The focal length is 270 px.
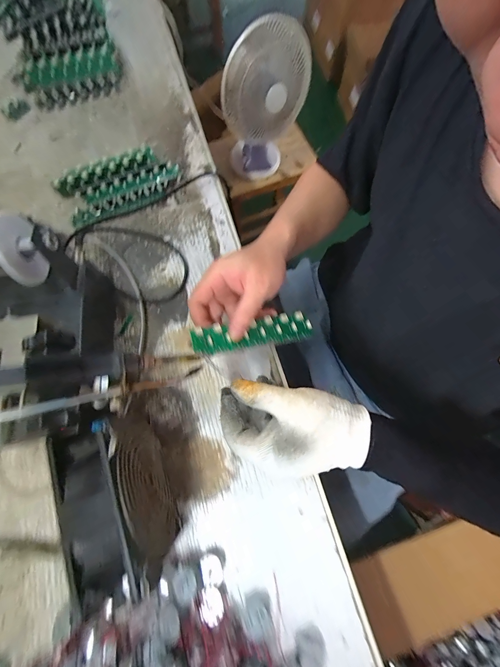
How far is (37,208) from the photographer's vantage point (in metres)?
0.397

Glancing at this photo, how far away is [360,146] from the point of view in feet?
1.053

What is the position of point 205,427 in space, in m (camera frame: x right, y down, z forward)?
(-0.051, 0.108, 0.314)

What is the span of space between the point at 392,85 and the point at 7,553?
0.591 meters

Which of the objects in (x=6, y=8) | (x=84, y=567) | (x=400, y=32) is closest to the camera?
(x=84, y=567)

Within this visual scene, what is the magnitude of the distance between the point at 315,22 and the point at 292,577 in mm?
2079

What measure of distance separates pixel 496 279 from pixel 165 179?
39.9 cm

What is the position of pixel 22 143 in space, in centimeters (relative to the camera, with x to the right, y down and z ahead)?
(-36.4, -30.4, 43.6)

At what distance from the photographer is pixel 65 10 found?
397mm

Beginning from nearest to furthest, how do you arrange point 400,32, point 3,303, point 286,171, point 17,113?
point 400,32
point 3,303
point 17,113
point 286,171

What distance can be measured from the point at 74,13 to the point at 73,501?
64.7cm

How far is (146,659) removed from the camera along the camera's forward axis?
0.237 m

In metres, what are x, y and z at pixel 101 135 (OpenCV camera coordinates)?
(-0.237, -0.316, 0.434)

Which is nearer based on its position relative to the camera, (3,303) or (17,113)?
(3,303)

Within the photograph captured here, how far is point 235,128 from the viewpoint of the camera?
0.666 metres

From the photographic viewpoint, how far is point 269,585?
0.873ft

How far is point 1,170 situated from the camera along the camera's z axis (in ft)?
1.363

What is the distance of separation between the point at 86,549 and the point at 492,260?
36.0 centimetres

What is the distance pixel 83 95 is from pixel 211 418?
55.6cm

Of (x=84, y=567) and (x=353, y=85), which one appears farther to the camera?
(x=353, y=85)

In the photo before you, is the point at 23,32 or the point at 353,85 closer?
the point at 23,32

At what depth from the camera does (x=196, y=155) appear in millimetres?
424

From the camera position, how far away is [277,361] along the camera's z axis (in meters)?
0.331
